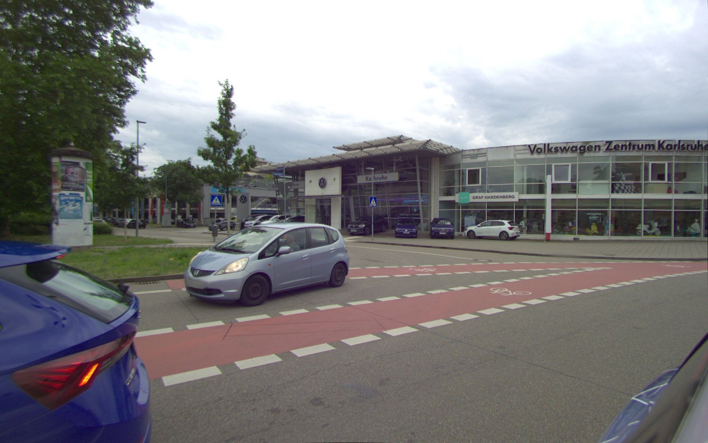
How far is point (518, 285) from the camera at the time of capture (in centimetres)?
892

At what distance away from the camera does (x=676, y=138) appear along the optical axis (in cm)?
2670

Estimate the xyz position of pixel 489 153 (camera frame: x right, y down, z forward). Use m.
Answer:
(11.64, -5.08, 30.48)

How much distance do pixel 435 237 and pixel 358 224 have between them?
6.54m

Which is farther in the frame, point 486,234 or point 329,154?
point 329,154

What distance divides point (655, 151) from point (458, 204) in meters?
14.5

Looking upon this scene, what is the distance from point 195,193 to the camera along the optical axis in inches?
2394

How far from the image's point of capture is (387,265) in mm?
12764

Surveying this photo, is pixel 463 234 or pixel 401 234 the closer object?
pixel 401 234

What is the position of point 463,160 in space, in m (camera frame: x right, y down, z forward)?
(9.93, -4.72, 31.73)

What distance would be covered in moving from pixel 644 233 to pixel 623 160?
540 centimetres

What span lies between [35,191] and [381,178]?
80.0 feet

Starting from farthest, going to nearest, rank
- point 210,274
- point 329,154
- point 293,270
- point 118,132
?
1. point 329,154
2. point 118,132
3. point 293,270
4. point 210,274

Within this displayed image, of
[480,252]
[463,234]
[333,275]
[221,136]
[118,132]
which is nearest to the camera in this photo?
[333,275]

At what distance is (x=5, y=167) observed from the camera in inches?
843

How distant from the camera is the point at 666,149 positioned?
87.8 ft

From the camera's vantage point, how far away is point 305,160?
125 feet

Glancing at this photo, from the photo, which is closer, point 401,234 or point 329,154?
point 401,234

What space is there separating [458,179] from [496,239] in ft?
27.3

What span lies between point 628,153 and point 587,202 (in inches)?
169

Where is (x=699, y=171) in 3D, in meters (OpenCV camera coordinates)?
(27.05, -3.42, 28.25)

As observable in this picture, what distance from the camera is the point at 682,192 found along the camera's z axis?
26705 mm

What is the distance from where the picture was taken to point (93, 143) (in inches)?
1123
